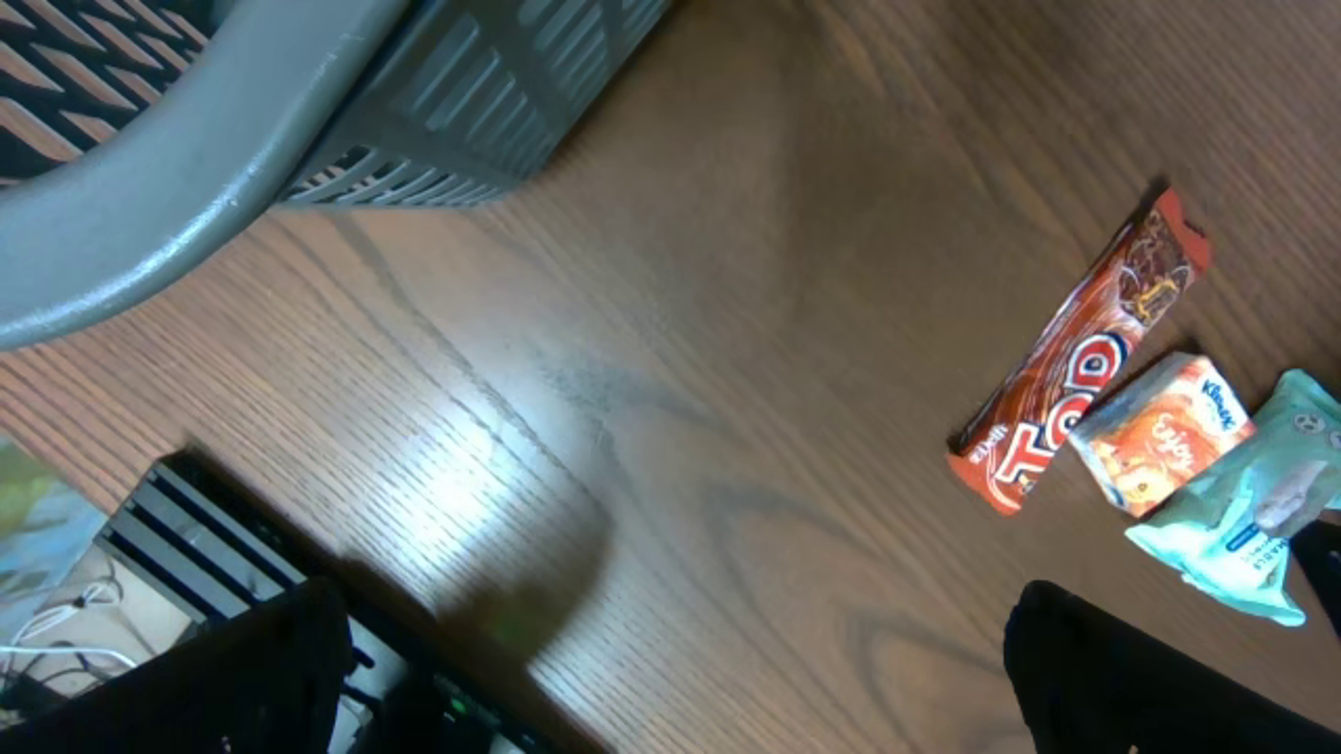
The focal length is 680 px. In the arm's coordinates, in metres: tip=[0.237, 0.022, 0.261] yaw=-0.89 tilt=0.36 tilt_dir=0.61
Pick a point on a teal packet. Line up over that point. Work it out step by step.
Teal packet: pixel (1226, 522)
Where the gripper would land: (660, 391)
Offset right in the image ≈ 0.283 m
Offset up in the image ≈ -0.058 m
Image right, in the arm's axes = (cos(yaw), sin(yaw)) = (cos(-0.89), sin(-0.89)) = (0.629, -0.777)
Image up, in the arm's axes = (-sin(yaw), cos(yaw)) = (0.777, 0.629)
Move = offset right * image right + offset up * image up = 0.283 * (0.629, -0.777) + (-0.058) * (0.777, 0.629) = (0.133, -0.256) m
Goal = tip + move = (0.237, 0.022) + (0.133, -0.256) = (0.370, -0.234) m
Length of the move = sqrt(0.133^2 + (-0.256)^2) = 0.288 m
Lined up before moving (within 0.02 m)? 0.288 >= 0.02, so no
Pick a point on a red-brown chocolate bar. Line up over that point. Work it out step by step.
Red-brown chocolate bar: pixel (1153, 260)
Where the gripper would land: (660, 391)
Offset right in the image ≈ 0.246 m
Offset up in the image ≈ 0.071 m
Image right, in the arm's axes = (cos(yaw), sin(yaw)) = (cos(-0.89), sin(-0.89)) = (0.629, -0.777)
Image up, in the arm's axes = (-sin(yaw), cos(yaw)) = (0.777, 0.629)
Move = offset right * image right + offset up * image up = 0.246 * (0.629, -0.777) + 0.071 * (0.777, 0.629) = (0.210, -0.146) m
Goal = tip + move = (0.237, 0.022) + (0.210, -0.146) = (0.447, -0.124) m
Length of the move = sqrt(0.210^2 + (-0.146)^2) = 0.256 m
Lined up before moving (within 0.02 m)? 0.256 >= 0.02, so no
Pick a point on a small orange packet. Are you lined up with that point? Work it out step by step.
Small orange packet: pixel (1153, 438)
Where the gripper would land: (660, 391)
Offset right in the image ≈ 0.245 m
Offset up in the image ≈ -0.017 m
Image right, in the arm's axes = (cos(yaw), sin(yaw)) = (cos(-0.89), sin(-0.89)) = (0.629, -0.777)
Image up, in the arm's axes = (-sin(yaw), cos(yaw)) = (0.777, 0.629)
Move = offset right * image right + offset up * image up = 0.245 * (0.629, -0.777) + (-0.017) * (0.777, 0.629) = (0.141, -0.201) m
Goal = tip + move = (0.237, 0.022) + (0.141, -0.201) = (0.378, -0.179) m
Length of the move = sqrt(0.141^2 + (-0.201)^2) = 0.246 m
Lined up (within 0.02 m)? 0.246 >= 0.02, so no
